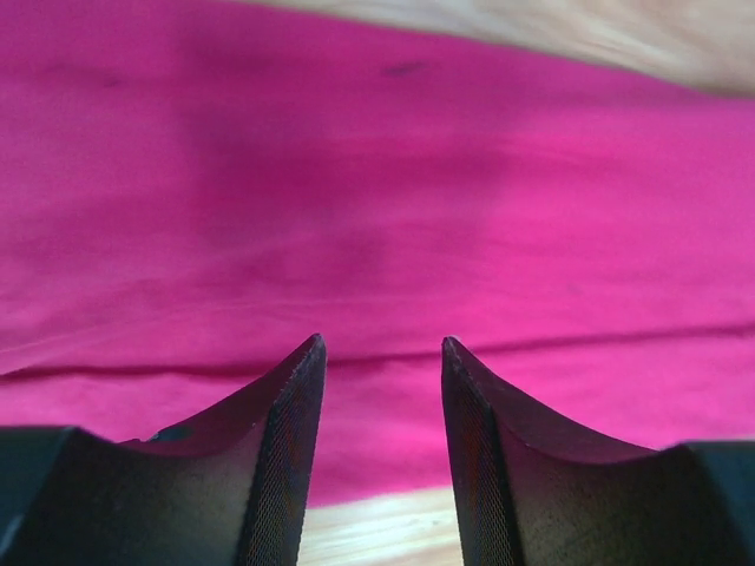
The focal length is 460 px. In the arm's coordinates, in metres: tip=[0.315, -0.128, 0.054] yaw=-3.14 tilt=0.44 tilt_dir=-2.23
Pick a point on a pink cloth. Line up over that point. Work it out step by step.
Pink cloth: pixel (237, 179)
Spot straight below the gripper: (357, 294)
Offset right in the image ≈ -0.038 m
Offset up in the image ≈ 0.049 m
Image right, in the arm's axes = (cos(yaw), sin(yaw)) = (cos(-3.14), sin(-3.14)) = (-1.000, -0.002)
Image up, in the arm's axes = (-sin(yaw), cos(yaw)) = (0.002, -1.000)
Move = offset right × image right + offset up × image up = -0.038 × (-1.000, -0.002) + 0.049 × (0.002, -1.000) = (0.038, -0.049) m
New position = tip + move = (0.315, -0.128) + (0.038, -0.049) = (0.353, -0.177) m
Length of the move = √(0.038² + (-0.049)²) = 0.062 m
Already lined up (within 0.02 m)? 0.062 ≥ 0.02, so no
